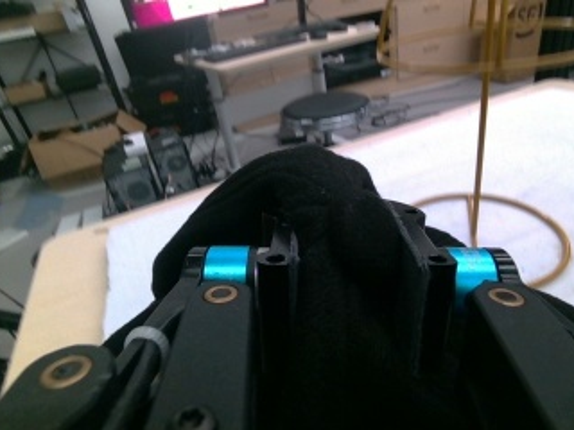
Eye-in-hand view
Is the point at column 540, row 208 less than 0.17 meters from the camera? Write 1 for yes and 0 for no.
0
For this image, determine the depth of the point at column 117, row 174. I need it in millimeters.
1481 millimeters
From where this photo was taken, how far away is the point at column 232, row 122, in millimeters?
1949 millimeters
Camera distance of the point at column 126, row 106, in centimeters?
277.7 centimeters
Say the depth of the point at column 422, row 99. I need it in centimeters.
284.8 centimeters
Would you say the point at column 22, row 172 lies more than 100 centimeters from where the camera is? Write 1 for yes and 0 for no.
1
